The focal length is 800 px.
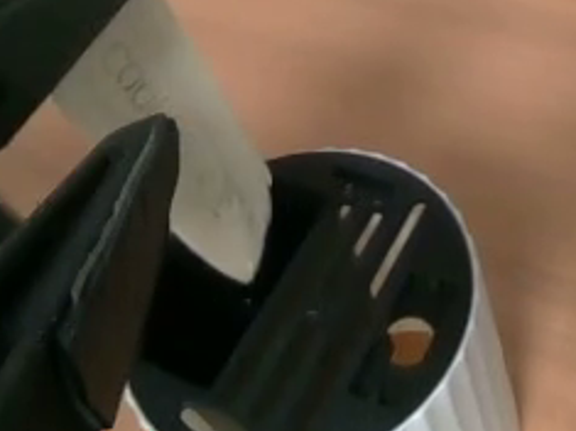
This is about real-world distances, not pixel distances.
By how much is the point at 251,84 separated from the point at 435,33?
16.5 centimetres

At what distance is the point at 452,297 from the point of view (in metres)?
0.30

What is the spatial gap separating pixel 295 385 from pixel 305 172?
97 mm

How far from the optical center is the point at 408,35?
68.7cm

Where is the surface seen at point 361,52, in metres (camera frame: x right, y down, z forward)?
(0.064, -0.142, 0.689)

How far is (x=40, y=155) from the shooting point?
2.268ft

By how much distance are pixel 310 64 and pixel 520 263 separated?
273 millimetres

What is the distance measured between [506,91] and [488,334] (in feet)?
1.13

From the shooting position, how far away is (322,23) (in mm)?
725

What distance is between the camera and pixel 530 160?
22.51 inches

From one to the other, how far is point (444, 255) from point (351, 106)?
0.35 m

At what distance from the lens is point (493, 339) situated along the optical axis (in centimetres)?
33.3

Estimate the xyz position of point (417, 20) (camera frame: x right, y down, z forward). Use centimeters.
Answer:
(11.5, -17.4, 69.5)

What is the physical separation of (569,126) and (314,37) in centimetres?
24.9

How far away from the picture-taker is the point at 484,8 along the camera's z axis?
0.68 meters

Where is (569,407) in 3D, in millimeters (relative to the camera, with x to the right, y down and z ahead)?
(166, 114, 462)

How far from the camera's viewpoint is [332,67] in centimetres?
68.8

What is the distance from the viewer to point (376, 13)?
716mm
